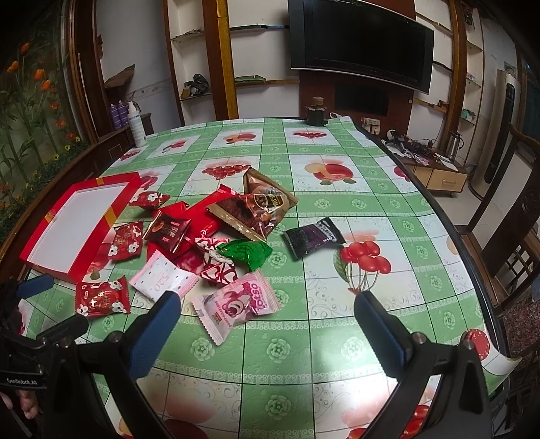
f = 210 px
3D dist the dark packet at <312, 238> to the spot at pixel <238, 373> ... 162 mm
bottle position in the image ... <137, 125>
the spot at pixel <185, 213> vs the spot at pixel <424, 302> nearer ... the spot at pixel <424, 302>
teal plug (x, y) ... not in frame
the spot at pixel <304, 399> camera depth ... 126 mm
